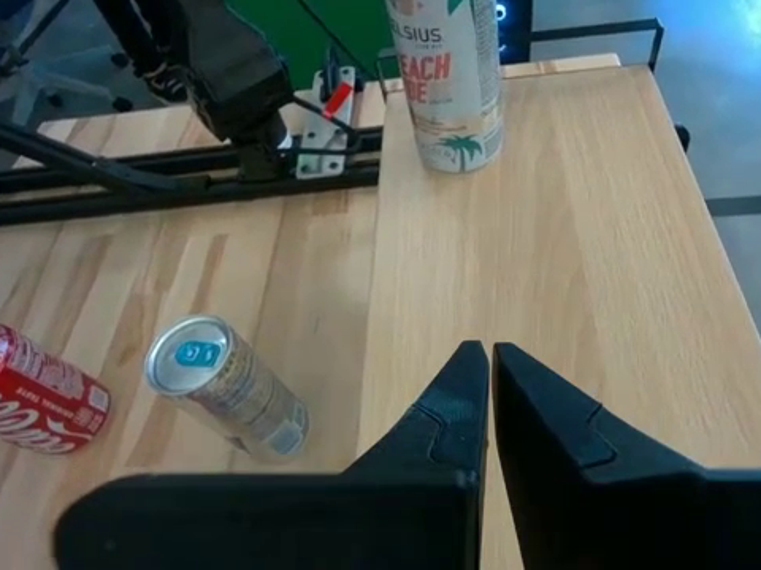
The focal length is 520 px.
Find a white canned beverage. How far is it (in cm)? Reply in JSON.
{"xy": [443, 29], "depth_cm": 25.3}
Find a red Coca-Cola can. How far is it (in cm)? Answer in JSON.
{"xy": [19, 395], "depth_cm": 34.9}
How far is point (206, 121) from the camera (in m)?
0.474
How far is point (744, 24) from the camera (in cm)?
205.8
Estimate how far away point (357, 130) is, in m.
0.574
